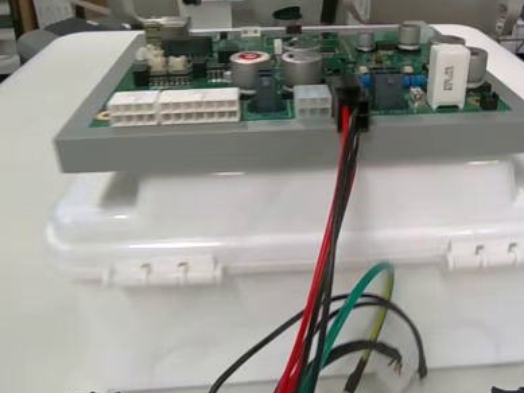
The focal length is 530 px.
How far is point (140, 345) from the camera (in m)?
0.265
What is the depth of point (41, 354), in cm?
29.7
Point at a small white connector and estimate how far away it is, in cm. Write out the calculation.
Location: (313, 102)
Edge pixels: (294, 101), (332, 101)
Apparent size = 332 − 294 = 38 px
Physical size ≈ 1.6 cm
Distance = focal length × physical size ÷ apparent size = 530 × 1.6 ÷ 38 = 22.3 cm
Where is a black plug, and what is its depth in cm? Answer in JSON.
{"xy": [354, 102], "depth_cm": 21.2}
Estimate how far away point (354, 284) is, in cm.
24.7
